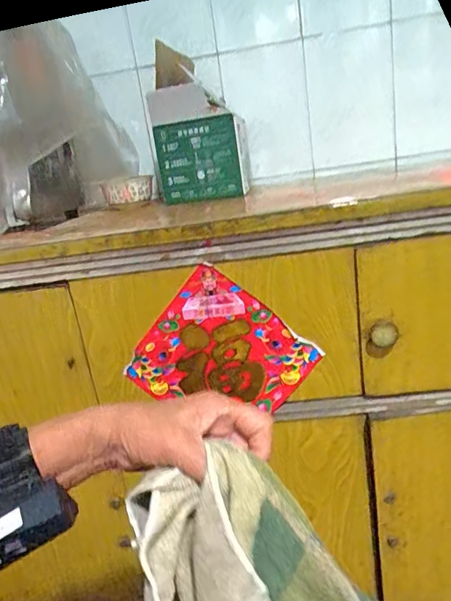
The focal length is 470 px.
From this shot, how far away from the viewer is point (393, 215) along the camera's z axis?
645mm

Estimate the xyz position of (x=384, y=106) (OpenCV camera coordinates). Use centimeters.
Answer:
(41.0, -50.0, 122.0)

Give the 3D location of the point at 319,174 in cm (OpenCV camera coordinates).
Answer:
(24.2, -32.4, 121.3)

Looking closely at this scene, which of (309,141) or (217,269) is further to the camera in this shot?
(309,141)

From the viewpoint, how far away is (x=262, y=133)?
1.294 meters

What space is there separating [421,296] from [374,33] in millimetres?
809

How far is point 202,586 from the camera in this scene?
1.082ft

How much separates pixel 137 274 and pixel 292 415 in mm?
324

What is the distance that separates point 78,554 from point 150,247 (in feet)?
2.006

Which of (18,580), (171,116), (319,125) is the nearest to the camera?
(18,580)

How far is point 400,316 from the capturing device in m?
0.675

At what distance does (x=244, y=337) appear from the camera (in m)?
0.709

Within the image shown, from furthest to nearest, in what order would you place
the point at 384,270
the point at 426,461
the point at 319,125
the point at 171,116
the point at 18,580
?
the point at 319,125
the point at 171,116
the point at 18,580
the point at 426,461
the point at 384,270

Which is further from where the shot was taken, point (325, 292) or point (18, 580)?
point (18, 580)

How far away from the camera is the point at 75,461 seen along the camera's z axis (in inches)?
13.86

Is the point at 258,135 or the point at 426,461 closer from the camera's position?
the point at 426,461

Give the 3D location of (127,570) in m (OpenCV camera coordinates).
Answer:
(-0.186, 0.514, 0.900)

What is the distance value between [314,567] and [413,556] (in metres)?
0.566

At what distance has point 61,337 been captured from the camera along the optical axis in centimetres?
75.4

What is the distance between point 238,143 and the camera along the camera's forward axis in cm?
94.1

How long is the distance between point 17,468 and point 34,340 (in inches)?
17.88

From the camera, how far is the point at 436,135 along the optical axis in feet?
4.467

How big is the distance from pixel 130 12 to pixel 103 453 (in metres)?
1.087
